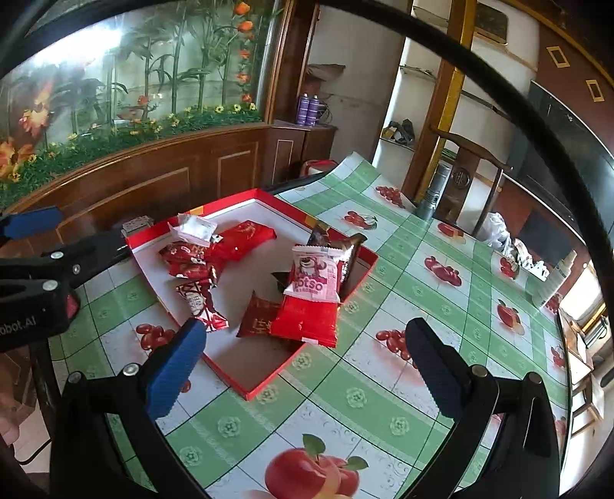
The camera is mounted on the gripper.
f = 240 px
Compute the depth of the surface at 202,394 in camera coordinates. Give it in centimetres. Roughly 17.3 cm from the viewpoint.
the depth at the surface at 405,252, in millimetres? It's about 409 mm away.
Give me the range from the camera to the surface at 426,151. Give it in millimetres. Its depth is about 1217 mm.
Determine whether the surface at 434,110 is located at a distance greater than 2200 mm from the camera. No.
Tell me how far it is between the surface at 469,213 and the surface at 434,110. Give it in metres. That's roughly 0.714 m.
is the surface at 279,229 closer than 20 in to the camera Yes.
